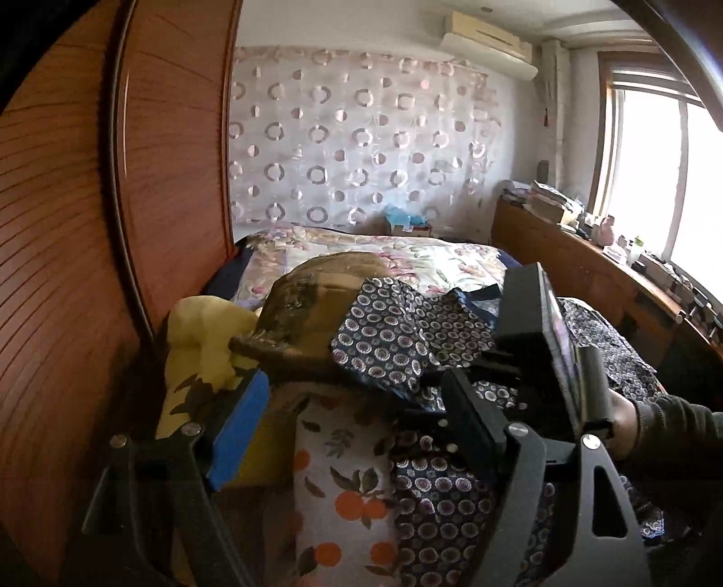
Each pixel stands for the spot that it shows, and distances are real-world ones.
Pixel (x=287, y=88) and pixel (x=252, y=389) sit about two hundred eight centimetres from each other.
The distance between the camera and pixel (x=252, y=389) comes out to nine centimetres.
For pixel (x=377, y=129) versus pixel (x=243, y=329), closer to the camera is pixel (x=243, y=329).
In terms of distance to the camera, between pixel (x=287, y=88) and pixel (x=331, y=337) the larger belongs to pixel (x=287, y=88).
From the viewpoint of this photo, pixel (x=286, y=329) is thirty-one centimetres away.
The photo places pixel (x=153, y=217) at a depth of fifty-two centimetres.
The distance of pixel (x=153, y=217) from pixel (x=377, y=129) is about one hundred sixty-eight centimetres.
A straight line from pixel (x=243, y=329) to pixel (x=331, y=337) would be twenty-one centimetres long.
